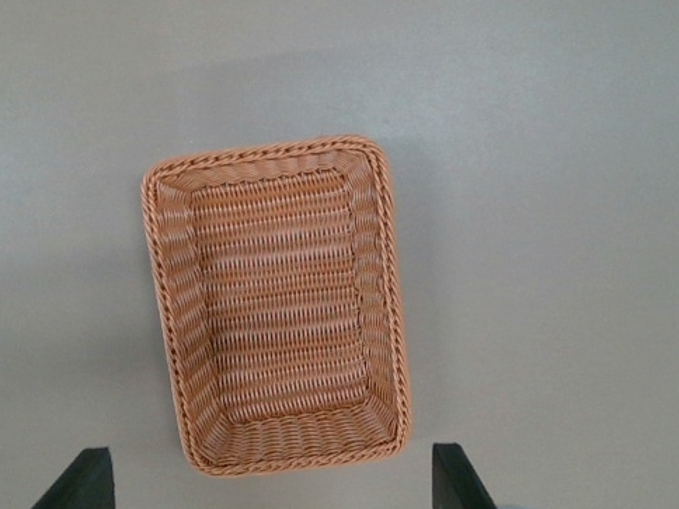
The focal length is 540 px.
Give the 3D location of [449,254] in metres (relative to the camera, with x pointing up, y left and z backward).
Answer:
(0.000, -0.121, -0.606)

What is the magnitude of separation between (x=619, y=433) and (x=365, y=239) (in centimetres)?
38.2

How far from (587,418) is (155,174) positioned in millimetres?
552

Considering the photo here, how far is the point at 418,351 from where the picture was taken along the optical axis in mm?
620

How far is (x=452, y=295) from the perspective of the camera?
613 mm

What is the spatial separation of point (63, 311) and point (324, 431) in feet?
1.061

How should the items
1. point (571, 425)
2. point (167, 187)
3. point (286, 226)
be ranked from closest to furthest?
point (167, 187)
point (286, 226)
point (571, 425)

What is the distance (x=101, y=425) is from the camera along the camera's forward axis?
2.015ft

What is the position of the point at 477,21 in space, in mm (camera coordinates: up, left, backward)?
(241, -143, -569)

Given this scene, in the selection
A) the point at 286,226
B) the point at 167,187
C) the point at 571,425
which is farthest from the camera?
the point at 571,425

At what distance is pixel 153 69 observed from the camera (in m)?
0.561

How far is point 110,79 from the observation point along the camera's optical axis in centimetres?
56.0

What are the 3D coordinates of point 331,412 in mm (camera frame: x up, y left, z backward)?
(-182, 9, -621)

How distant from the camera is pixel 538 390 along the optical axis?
0.633 meters

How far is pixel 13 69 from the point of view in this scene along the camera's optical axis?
555 millimetres

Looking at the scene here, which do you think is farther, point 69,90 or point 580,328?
point 580,328

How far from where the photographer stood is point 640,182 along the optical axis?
1.974ft

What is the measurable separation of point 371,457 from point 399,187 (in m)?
0.290

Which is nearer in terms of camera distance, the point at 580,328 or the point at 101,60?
the point at 101,60

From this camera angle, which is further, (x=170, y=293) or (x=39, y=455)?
(x=39, y=455)

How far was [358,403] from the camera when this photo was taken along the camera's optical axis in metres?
0.624

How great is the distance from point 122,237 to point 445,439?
435mm

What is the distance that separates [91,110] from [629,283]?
618 millimetres
